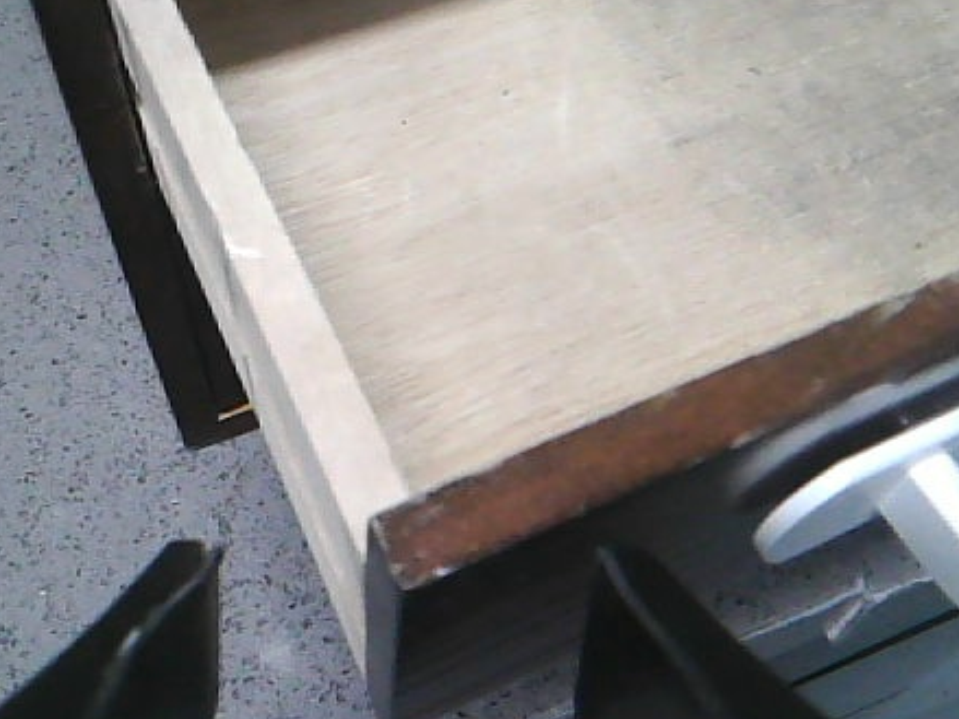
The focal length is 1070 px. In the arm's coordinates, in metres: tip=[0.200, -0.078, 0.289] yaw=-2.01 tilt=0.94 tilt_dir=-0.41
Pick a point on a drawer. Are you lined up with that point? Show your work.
Drawer: pixel (579, 160)
Spot straight below the gripper: (406, 627)
Gap right in the picture ≈ 0.037 m
Gap up in the picture ≈ 0.127 m
Picture right, in the arm's axes = (cos(yaw), sin(yaw)) = (cos(-2.01), sin(-2.01)) = (-0.425, -0.905)
Picture up, in the arm's axes = (-sin(yaw), cos(yaw)) = (0.905, -0.425)
Move = gap right · picture right + gap up · picture up = 0.037 · (-0.425, -0.905) + 0.127 · (0.905, -0.425) = (0.099, -0.087) m
New position = tip + move = (0.200, -0.078) + (0.099, -0.087) = (0.299, -0.165) m
Distance to move = √(0.099² + (-0.087)²) = 0.132 m
Lined up (within 0.02 m)? 0.132 ≥ 0.02, so no
